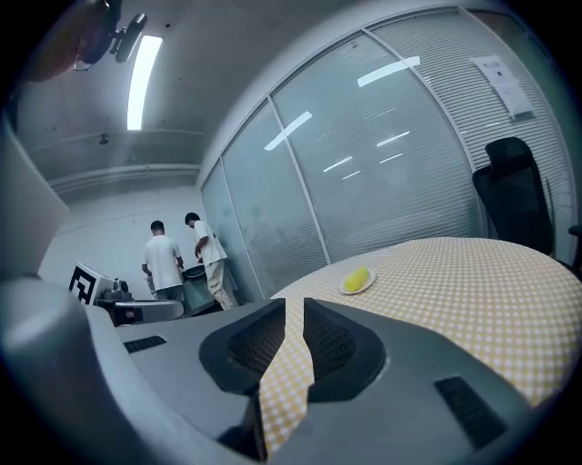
Relative to the camera, the point at <211, 290> sits at a depth of 159.1 centimeters.
The point at <264, 124> sits 113.9 centimeters from the camera.
The extra depth of the point at <174, 201> over the point at <331, 113> is 129.3 centimeters.
